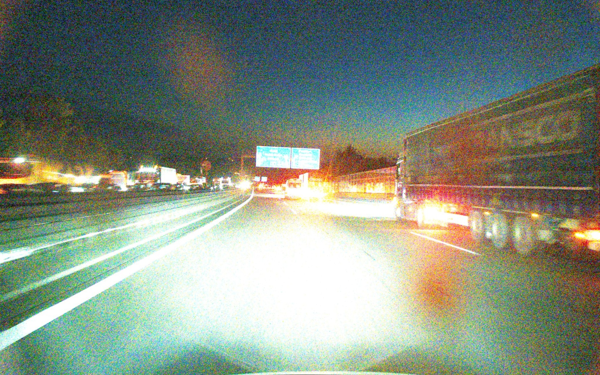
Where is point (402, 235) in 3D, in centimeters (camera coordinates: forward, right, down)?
(1674, 323, 162)

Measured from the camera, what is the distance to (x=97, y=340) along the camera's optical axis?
16.6ft

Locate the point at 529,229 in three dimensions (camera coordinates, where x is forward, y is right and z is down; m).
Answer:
(12.14, 5.41, 1.03)

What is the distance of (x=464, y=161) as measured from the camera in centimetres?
1609

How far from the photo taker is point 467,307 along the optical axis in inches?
258

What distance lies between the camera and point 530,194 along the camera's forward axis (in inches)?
468

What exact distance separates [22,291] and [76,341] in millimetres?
2612

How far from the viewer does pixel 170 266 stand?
969 centimetres

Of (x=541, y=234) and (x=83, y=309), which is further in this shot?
(x=541, y=234)

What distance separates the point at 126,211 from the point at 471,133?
34.2ft

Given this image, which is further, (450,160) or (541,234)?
(450,160)

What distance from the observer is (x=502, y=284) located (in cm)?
819

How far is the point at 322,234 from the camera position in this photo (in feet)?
55.5

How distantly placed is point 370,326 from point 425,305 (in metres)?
1.41

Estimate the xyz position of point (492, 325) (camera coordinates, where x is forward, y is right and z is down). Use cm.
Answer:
(569, 212, 152)

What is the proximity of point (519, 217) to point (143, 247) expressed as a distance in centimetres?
944

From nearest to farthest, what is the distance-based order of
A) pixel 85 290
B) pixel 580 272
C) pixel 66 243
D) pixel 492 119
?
pixel 85 290
pixel 580 272
pixel 66 243
pixel 492 119

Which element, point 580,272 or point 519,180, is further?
point 519,180

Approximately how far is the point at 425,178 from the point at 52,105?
6164 centimetres

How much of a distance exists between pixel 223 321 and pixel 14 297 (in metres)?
3.11

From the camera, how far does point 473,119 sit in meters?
15.4

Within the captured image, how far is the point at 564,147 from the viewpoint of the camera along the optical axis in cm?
1063

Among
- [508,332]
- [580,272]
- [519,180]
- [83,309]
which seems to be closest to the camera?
[508,332]
